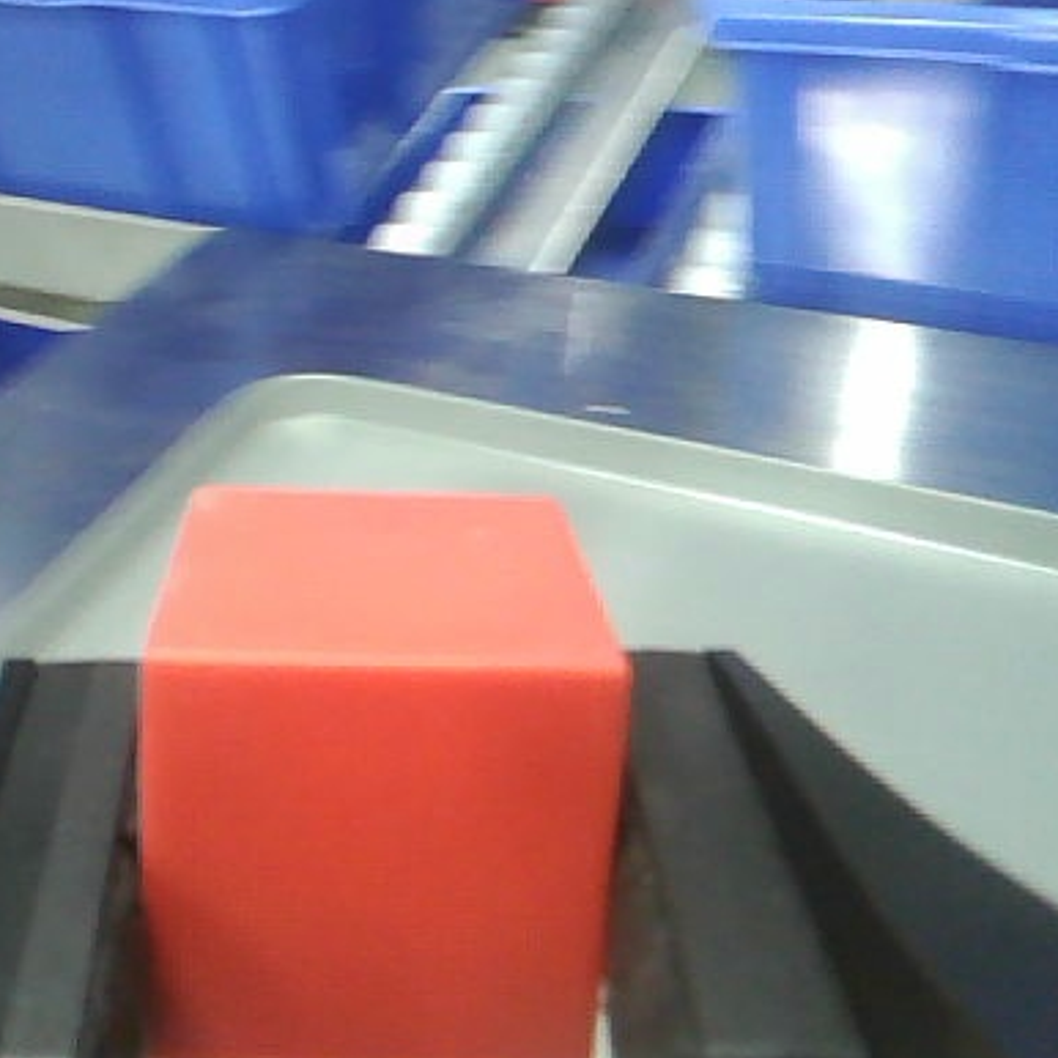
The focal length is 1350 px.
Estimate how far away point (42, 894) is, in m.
0.09
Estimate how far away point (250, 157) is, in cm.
67.5
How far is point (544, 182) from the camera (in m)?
0.83
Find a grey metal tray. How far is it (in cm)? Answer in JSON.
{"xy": [916, 620], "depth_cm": 42.3}
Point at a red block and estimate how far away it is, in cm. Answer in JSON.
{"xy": [382, 768], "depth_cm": 9.6}
